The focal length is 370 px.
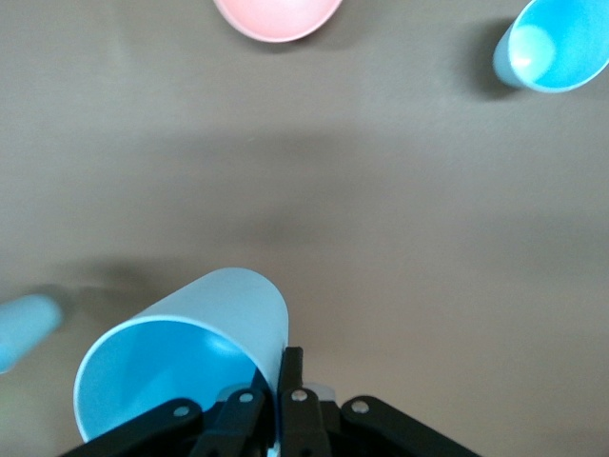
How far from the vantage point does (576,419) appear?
45.1 centimetres

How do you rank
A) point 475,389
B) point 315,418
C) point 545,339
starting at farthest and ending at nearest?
point 475,389 > point 545,339 > point 315,418

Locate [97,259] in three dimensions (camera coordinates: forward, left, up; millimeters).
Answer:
(520, 298, -42)

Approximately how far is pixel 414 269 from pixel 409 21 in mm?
268

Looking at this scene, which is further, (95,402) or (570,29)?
(570,29)

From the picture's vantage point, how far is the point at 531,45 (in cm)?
35.4

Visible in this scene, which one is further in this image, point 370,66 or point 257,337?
point 370,66

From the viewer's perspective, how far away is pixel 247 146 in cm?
43.4

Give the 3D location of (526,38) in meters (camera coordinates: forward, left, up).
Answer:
(0.353, -0.213, 0.185)

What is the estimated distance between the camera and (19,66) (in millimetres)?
460

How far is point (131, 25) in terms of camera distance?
0.420m

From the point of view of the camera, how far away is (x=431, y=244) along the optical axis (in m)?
0.426

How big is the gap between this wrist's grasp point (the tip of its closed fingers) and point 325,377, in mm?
370

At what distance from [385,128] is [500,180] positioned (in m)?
0.135

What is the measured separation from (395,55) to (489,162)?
15.0cm

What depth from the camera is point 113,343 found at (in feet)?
0.506

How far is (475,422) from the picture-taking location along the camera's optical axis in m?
0.479

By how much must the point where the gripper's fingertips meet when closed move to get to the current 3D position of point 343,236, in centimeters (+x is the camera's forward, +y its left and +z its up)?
(27.9, -5.4, 5.2)

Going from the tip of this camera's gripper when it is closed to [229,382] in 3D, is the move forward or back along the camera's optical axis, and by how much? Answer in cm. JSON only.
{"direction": "forward", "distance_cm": 3.6}

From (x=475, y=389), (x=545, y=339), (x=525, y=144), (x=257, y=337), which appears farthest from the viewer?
(x=475, y=389)

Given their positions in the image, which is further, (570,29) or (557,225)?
(557,225)

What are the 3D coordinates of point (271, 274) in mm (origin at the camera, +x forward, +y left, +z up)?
(475, 45, -58)

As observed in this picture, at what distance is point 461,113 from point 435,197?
0.091 meters

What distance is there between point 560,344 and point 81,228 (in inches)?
24.97

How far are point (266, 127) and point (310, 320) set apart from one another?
24.9 centimetres

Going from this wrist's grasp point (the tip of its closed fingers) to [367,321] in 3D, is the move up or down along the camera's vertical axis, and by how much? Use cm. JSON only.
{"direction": "down", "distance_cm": 5.6}

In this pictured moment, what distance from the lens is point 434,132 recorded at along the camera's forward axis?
0.392 m
